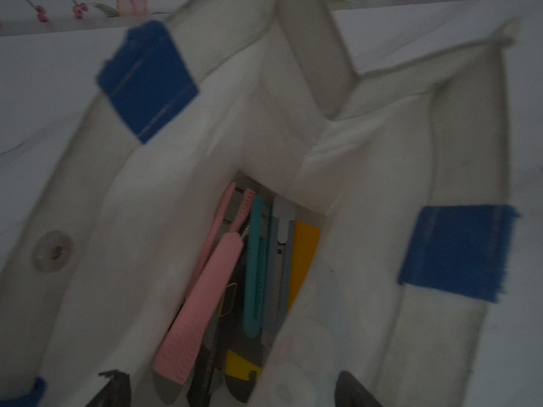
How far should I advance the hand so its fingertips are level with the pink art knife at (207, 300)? That'd be 15.5cm.
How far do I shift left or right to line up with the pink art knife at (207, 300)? Roughly 2.8cm left.
